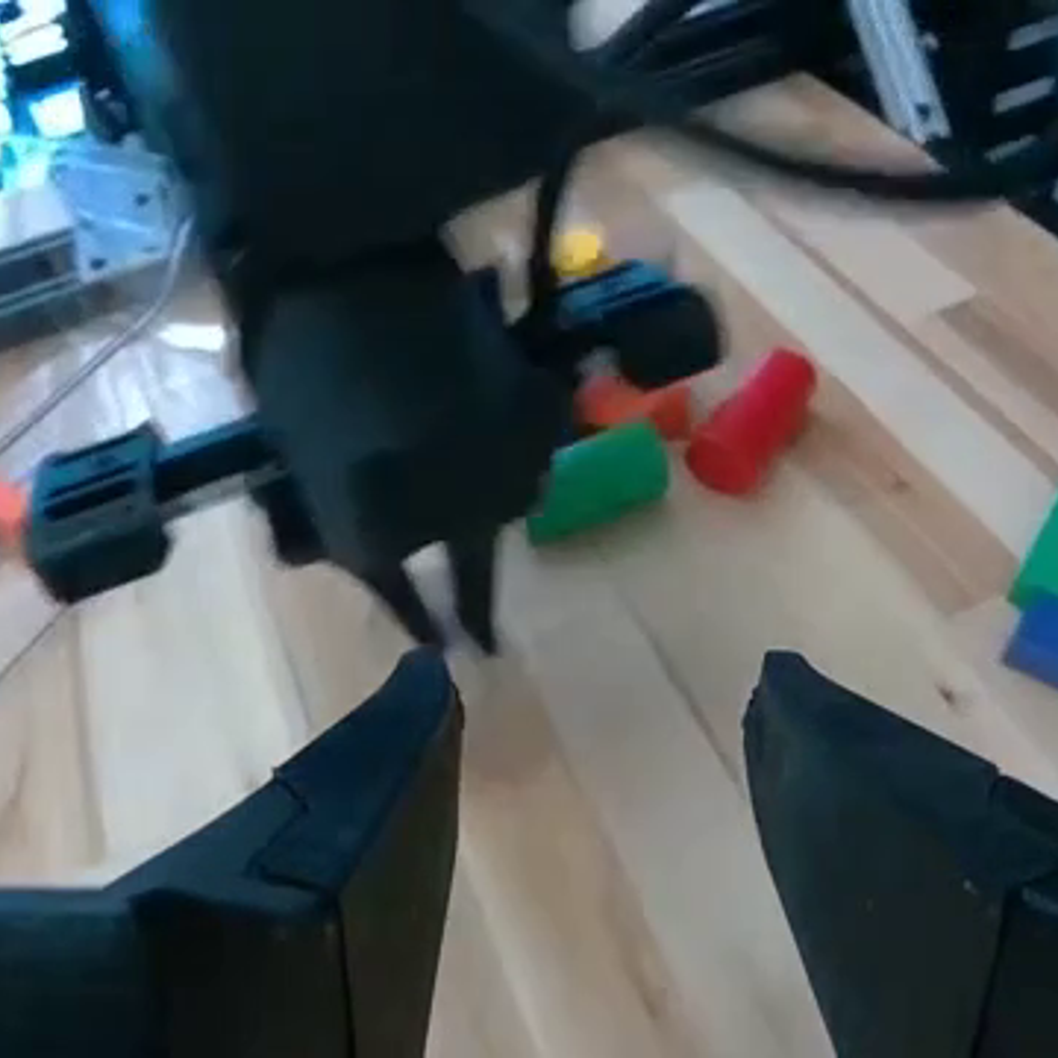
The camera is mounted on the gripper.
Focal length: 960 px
Quick one: the red cylinder at (753, 424) narrower than 4 centimeters?
=> Yes.
To sit in the horizontal centre of the image, should the red cylinder at (753, 424) move right or left?
=> Left.
